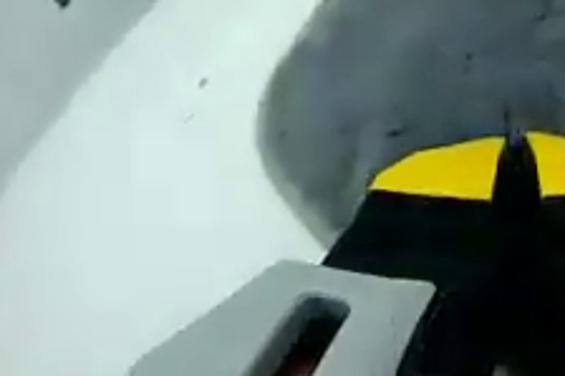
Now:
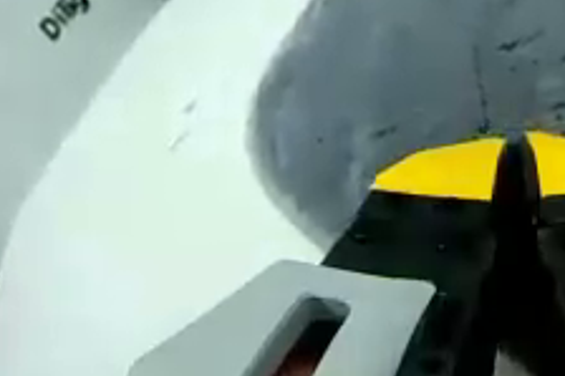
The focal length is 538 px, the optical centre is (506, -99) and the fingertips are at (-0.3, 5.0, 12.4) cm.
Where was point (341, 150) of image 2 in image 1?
[348, 143]
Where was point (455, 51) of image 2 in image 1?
[474, 49]
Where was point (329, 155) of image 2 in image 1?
[337, 146]
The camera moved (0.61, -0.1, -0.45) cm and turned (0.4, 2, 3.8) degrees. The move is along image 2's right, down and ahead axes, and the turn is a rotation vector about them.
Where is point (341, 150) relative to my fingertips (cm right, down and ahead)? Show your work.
Match in image 1: (348, 143)
Lens distortion: too large to triangulate
Estimated depth ≈ 15.2 cm
Right of the camera ≈ -5.2 cm
Down from the camera ≈ 7.9 cm
From the fingertips = (right, down, depth) - fingertips = (-5.2, 7.9, 15.2) - (-0.3, 5.0, 12.4) = (-4.9, 2.9, 2.8) cm
Would the fingertips close on that exact spot? no
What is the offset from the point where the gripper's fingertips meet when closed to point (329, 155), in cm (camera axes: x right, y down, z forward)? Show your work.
Match in image 1: (337, 146)
Lens distortion: too large to triangulate
Estimated depth ≈ 15.4 cm
Right of the camera ≈ -5.8 cm
Down from the camera ≈ 8.3 cm
From the fingertips = (right, down, depth) - fingertips = (-5.8, 8.3, 15.4) - (-0.3, 5.0, 12.4) = (-5.5, 3.3, 3.0) cm
Would the fingertips close on that exact spot? no
